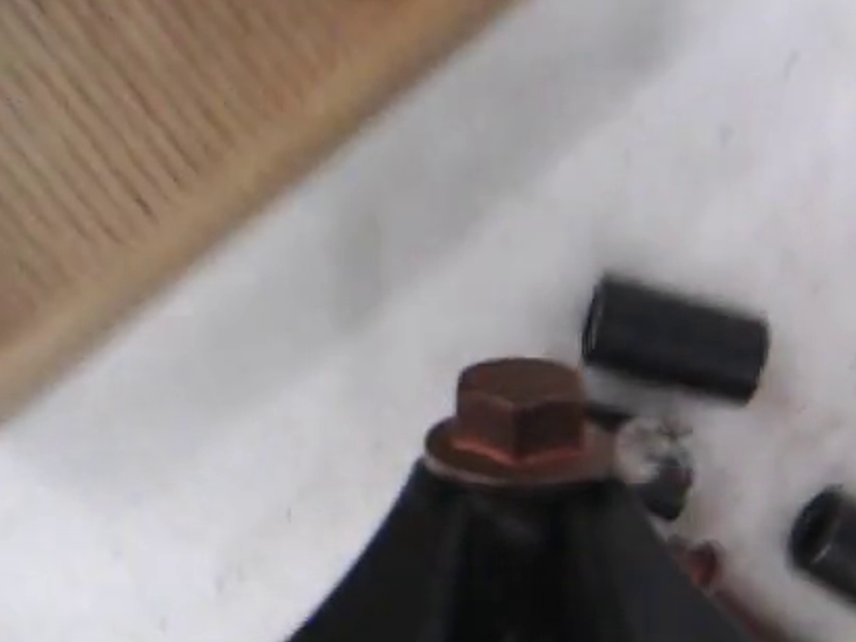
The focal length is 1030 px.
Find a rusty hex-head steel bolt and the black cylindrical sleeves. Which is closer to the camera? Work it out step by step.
Rusty hex-head steel bolt: pixel (517, 415), depth ≈ 10.2 cm
Black cylindrical sleeves: pixel (674, 337), depth ≈ 22.2 cm
Depths: 10.2 < 22.2
Closer: rusty hex-head steel bolt
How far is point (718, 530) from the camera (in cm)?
23.3
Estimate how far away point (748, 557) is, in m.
0.23
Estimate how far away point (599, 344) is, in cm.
21.9
